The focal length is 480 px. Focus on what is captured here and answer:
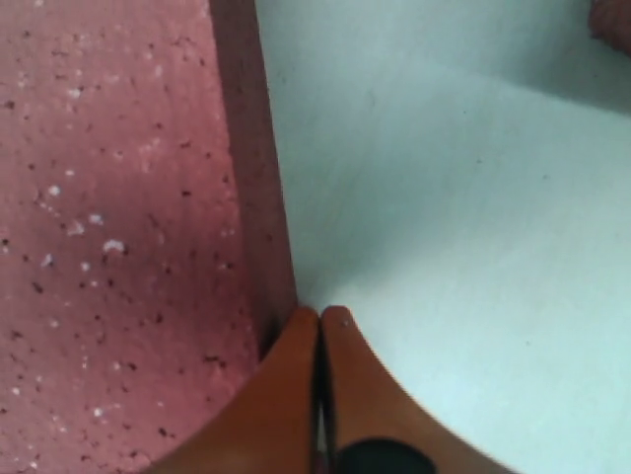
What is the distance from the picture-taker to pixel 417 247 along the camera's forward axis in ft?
0.47

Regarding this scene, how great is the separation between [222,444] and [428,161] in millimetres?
101

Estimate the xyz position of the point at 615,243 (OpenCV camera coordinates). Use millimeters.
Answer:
(84, 8, 137)

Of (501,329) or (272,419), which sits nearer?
(272,419)

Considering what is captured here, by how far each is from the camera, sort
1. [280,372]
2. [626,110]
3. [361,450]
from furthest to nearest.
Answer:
[626,110], [280,372], [361,450]

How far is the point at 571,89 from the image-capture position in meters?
0.14

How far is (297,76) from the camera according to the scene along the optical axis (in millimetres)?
145

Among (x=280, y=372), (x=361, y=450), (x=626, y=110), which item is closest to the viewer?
(x=361, y=450)

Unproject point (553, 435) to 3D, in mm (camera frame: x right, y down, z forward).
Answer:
(70, 64, 143)

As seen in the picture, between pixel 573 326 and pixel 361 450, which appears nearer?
pixel 361 450

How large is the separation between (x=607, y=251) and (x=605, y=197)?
1.5 centimetres

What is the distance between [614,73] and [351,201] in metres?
0.08

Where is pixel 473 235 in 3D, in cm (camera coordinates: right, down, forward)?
(4.6, 0.6, 14.2)

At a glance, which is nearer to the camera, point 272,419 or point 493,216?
point 272,419

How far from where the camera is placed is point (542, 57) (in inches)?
5.33

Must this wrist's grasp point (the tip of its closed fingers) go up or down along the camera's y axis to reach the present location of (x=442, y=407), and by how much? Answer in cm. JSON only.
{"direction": "down", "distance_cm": 2.6}

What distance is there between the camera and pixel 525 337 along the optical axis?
142 mm

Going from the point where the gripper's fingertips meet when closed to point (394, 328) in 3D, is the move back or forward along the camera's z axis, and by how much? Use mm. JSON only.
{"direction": "forward", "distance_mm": 27}

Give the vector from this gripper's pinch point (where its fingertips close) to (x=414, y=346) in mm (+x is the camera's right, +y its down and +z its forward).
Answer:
(28, 7, 26)

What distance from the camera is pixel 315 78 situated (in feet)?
0.47

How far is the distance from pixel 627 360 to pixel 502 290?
39 millimetres

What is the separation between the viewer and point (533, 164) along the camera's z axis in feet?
0.45

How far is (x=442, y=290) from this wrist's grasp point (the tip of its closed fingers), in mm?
45

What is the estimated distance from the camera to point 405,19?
0.14m

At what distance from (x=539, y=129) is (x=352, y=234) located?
0.06m

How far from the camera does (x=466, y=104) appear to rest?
0.14m

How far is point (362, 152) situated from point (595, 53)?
68 millimetres
